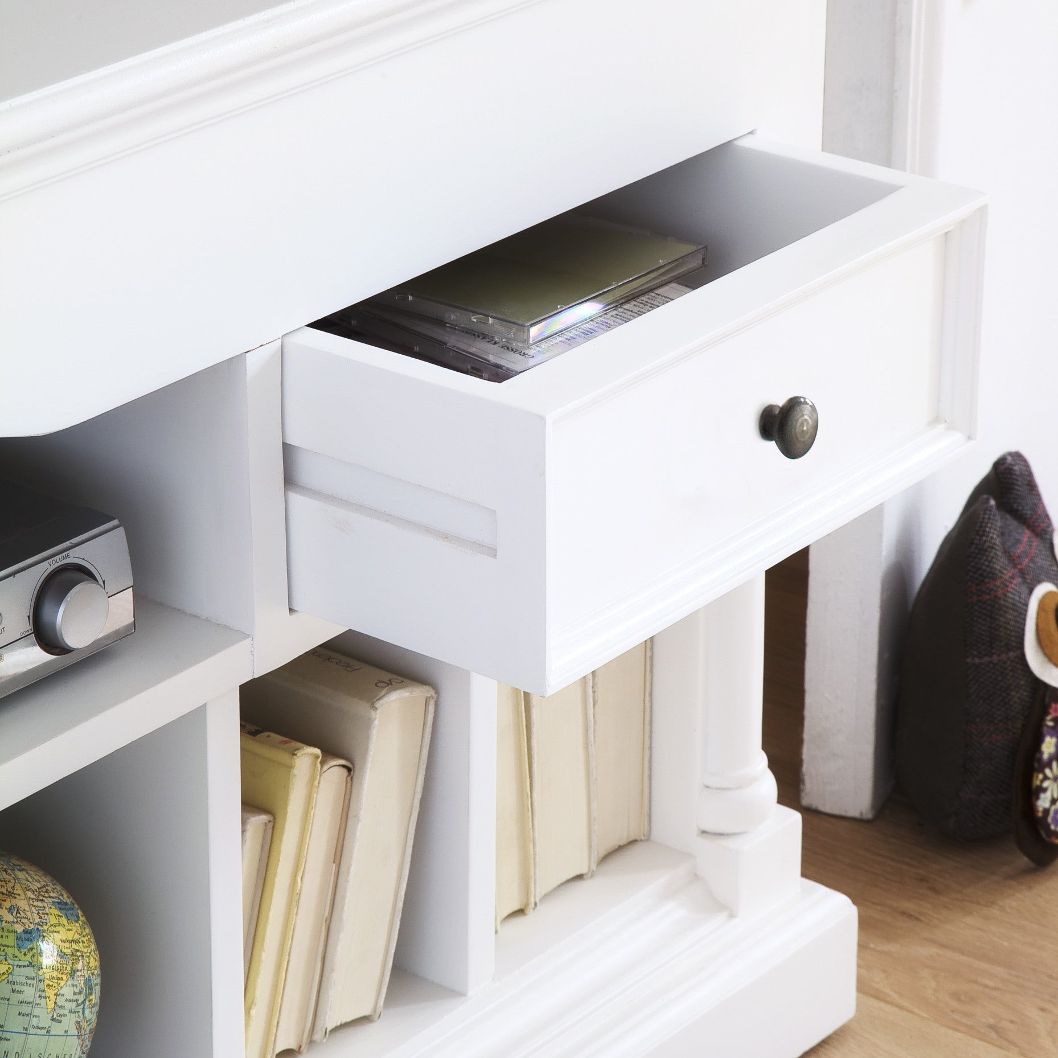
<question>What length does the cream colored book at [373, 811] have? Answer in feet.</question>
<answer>0.6 ft.</answer>
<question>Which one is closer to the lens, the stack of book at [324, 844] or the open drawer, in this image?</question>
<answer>The open drawer.</answer>
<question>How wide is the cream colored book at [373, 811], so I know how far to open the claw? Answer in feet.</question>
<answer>0.1 ft.</answer>
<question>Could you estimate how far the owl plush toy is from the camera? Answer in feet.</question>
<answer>6.1 ft.</answer>
